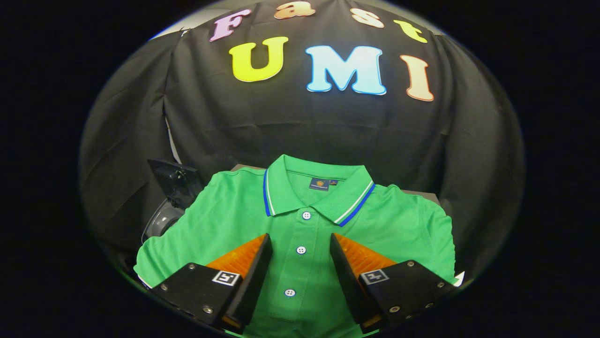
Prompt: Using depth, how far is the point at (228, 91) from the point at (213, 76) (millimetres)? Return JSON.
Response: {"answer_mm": 164}

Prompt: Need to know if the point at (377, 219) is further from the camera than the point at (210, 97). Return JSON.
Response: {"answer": false}

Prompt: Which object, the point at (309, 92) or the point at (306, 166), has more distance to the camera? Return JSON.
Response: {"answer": "point at (309, 92)"}

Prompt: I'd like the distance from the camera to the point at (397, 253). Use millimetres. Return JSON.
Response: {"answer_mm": 137}

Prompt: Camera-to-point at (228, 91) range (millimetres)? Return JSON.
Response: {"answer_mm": 612}

